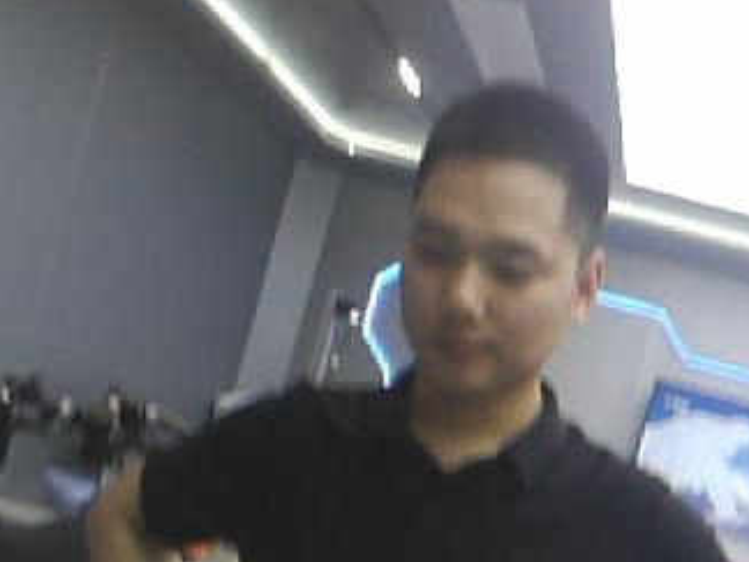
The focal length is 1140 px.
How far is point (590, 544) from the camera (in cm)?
106.1
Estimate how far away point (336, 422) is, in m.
1.123
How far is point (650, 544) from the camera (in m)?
1.070
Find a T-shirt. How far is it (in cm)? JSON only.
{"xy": [364, 544], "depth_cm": 108.4}
